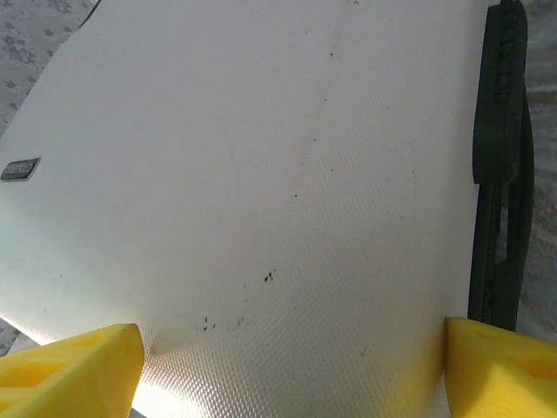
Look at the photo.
Estimate how far from the lens the spot at pixel column 386, row 232 is. Report lengths in cm.

~9.1 cm

Say whether the spot at pixel column 303, row 346 is located less than 19 cm from the camera that shot this.

yes

Does the spot at pixel column 153, row 186 lie farther from the camera than the spot at pixel column 198, row 393?

yes

How far from the camera would you say the handle near column 500, row 96 is? Report lengths in cm.

~10.3 cm

Determine whether the spot at pixel column 356, row 37 is positioned farther from the camera than the spot at pixel column 436, row 155.

yes

Quick one: depth of the spot at pixel column 438, row 73? Report lengths in cm.

~10.7 cm

